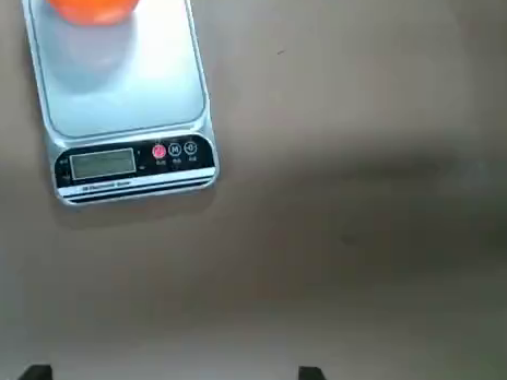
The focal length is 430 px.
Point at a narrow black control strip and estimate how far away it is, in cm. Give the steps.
Location: (136, 167)
Edges: (55, 170), (211, 148)
Size in the image = sqrt((211 - 55)^2 + (170 - 148)^2) = 158 px
Actual size ≈ 13.9 cm
Distance from the camera = focal length * actual size / size in the image = 430 * 13.9 / 158 = 37.8 cm
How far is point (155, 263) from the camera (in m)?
0.393
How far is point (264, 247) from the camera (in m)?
0.413
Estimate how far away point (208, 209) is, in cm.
40.6
